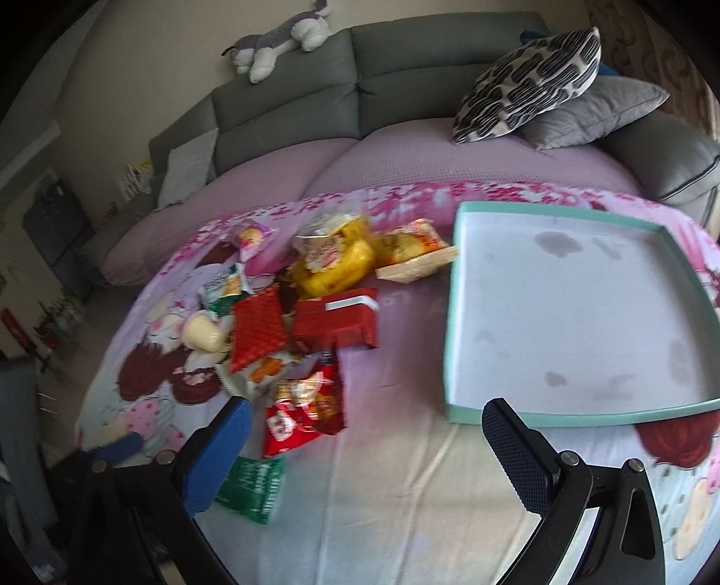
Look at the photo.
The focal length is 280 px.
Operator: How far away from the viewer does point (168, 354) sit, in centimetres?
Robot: 28.3 centimetres
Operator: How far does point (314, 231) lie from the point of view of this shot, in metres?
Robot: 0.259 metres
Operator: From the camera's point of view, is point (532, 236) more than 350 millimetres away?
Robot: nope
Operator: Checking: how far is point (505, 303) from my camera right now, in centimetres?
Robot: 20.7 centimetres
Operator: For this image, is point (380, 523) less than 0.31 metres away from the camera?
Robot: yep
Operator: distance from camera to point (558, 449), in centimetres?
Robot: 12.7 centimetres
